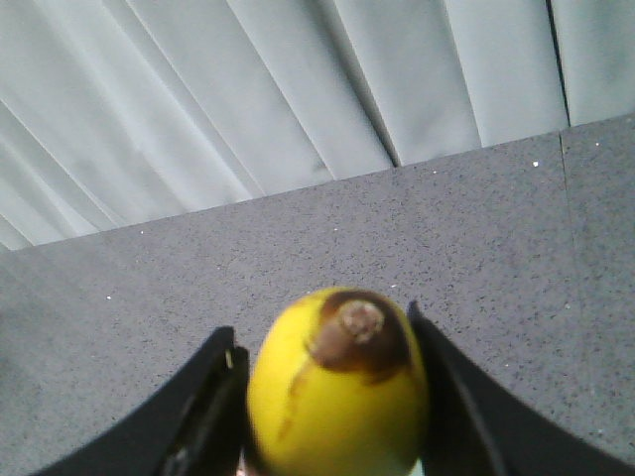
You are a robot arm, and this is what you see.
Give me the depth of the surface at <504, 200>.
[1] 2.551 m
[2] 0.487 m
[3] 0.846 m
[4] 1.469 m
2
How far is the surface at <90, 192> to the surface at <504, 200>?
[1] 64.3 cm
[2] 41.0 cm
1
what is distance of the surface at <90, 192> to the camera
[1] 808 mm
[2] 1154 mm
1
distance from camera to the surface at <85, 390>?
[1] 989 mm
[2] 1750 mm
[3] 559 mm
3
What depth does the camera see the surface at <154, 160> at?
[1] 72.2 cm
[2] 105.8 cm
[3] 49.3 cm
1
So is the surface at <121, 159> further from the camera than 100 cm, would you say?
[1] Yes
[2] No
2
